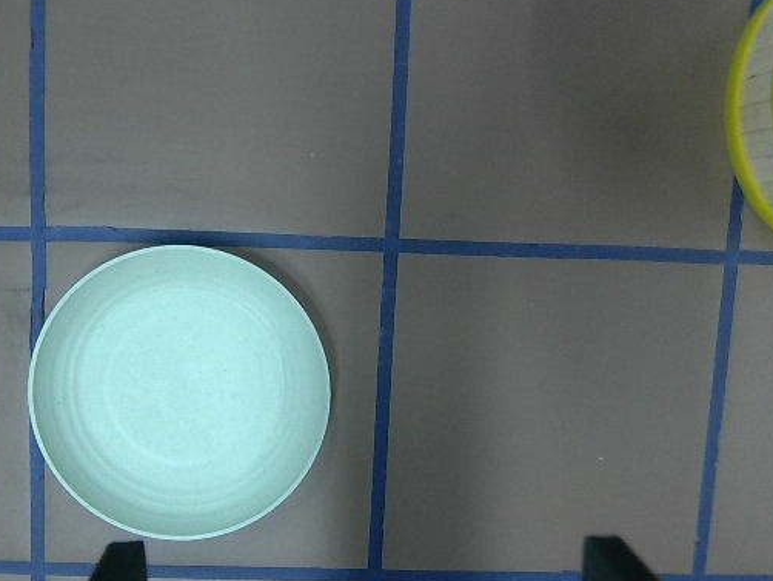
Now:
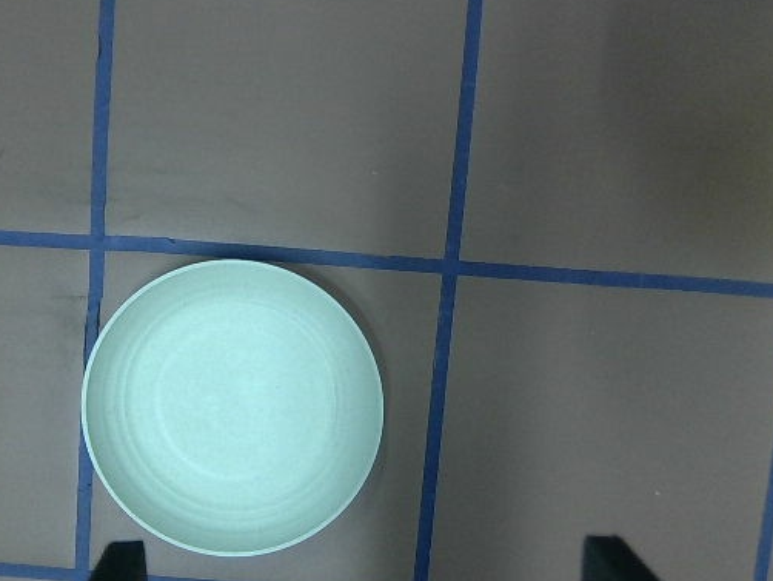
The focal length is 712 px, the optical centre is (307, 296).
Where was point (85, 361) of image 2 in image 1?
[31, 353]
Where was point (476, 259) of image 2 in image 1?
[416, 236]
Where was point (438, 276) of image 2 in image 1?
[379, 254]
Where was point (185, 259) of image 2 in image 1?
[127, 247]
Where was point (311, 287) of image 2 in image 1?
[255, 270]
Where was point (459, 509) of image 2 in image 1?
[410, 483]
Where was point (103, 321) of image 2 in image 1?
[48, 312]
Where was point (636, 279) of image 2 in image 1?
[572, 250]
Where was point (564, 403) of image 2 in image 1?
[508, 374]
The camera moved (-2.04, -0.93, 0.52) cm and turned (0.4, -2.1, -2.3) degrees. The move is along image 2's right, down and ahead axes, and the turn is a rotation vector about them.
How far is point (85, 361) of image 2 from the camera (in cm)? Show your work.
In image 1: (31, 353)
Lens distortion: small
With the camera's turn undone = (31, 353) rotated by (-0.4, 2.1, 2.3) degrees = (58, 347)
Shift in x = 58 - 85 = -27 px
Pixels from centre = 58 - 307 = -249 px
Depth = (focal length * move right - pixels from centre * move ahead) / shift = (712 * (-2.04) - (-249) * 0.52) / (-27) = (-1452.48 - (-129.48)) / (-27) = -1323 / (-27) = 49.0 cm
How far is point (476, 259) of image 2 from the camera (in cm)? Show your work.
In image 1: (416, 236)
Lens distortion: small
With the camera's turn undone = (416, 236) rotated by (-0.4, 2.1, 2.3) degrees = (445, 246)
Shift in x = 445 - 476 = -31 px
Pixels from centre = 445 - 307 = 138 px
Depth = (focal length * move right - pixels from centre * move ahead) / shift = (712 * (-2.04) - 138 * 0.52) / (-31) = (-1452.48 - 71.76) / (-31) = -1524.24 / (-31) = 49.2 cm
